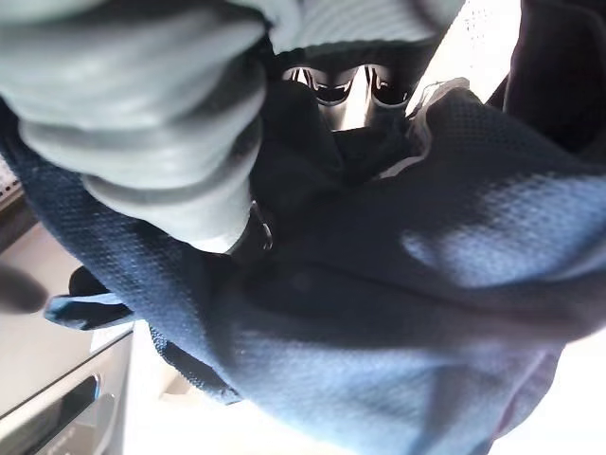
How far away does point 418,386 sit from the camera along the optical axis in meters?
0.073

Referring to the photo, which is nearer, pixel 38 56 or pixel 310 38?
pixel 38 56

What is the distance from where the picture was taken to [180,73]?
0.042 m

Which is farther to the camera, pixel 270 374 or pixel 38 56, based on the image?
pixel 270 374

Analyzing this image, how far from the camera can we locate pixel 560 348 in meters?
0.075

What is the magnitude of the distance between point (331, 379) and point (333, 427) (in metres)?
0.014

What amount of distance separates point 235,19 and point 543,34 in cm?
9.3

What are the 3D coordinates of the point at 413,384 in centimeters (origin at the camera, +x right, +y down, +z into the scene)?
(3.0, 3.5, 7.3)

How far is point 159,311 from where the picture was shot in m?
0.075

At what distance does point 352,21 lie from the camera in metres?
0.058

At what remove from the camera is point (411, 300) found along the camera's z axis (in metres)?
0.073

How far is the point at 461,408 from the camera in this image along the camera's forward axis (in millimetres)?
75

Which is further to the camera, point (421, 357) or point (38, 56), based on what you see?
point (421, 357)

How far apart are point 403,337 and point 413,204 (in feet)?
0.106

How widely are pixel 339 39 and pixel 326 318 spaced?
0.203 ft

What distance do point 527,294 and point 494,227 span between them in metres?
0.020

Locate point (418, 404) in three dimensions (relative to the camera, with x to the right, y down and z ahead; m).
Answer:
(0.032, 0.040, 0.075)

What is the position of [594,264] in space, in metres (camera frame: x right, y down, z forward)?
(0.069, 0.005, 0.067)

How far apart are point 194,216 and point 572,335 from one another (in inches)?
3.59

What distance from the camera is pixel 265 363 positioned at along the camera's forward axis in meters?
0.072

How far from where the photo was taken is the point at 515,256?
0.068m
